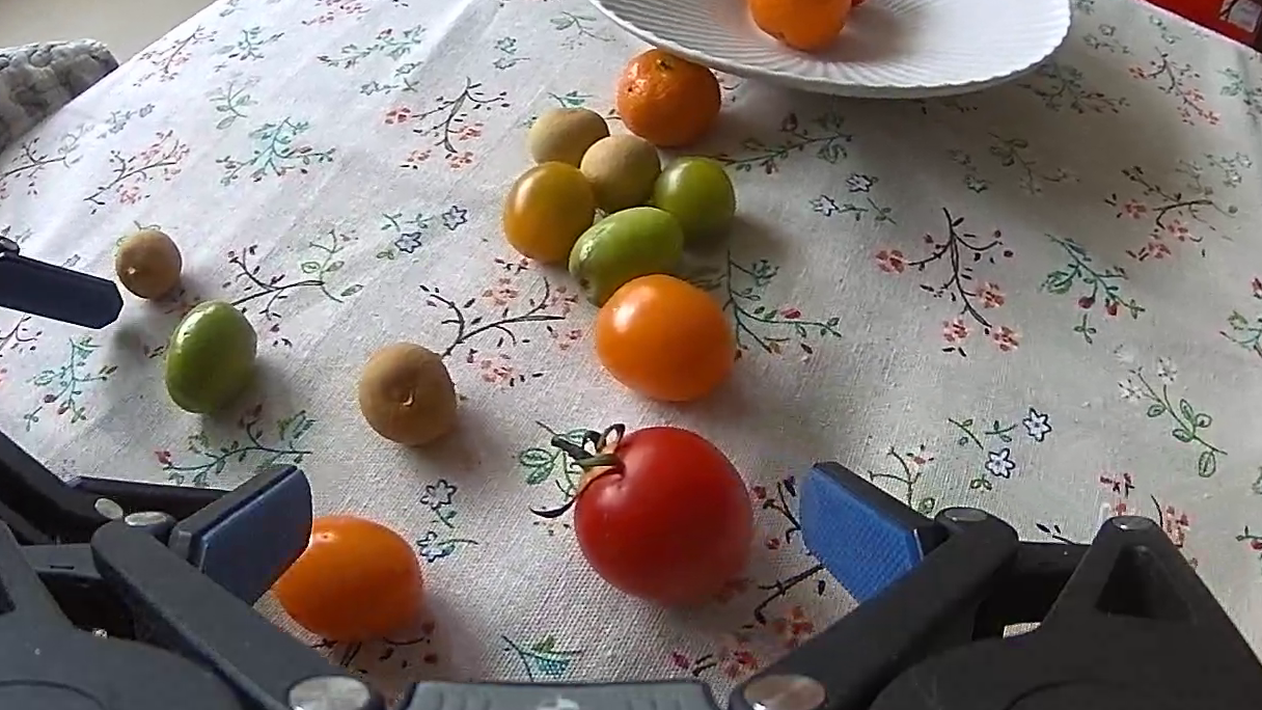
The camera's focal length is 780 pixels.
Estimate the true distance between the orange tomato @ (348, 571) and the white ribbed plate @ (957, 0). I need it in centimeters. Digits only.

31.9

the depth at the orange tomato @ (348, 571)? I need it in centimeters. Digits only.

15.8

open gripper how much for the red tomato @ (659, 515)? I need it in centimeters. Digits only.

3.8

